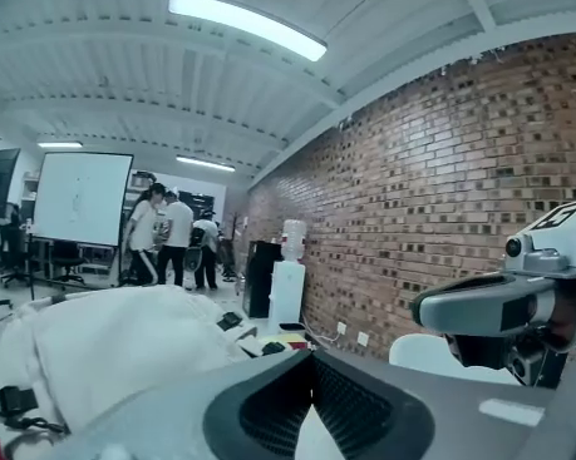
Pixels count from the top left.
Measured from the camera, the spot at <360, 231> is 1462 mm away.
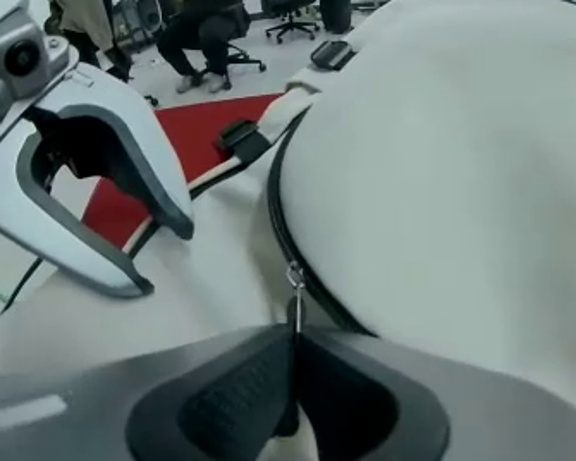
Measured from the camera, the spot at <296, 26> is 2552 mm away.
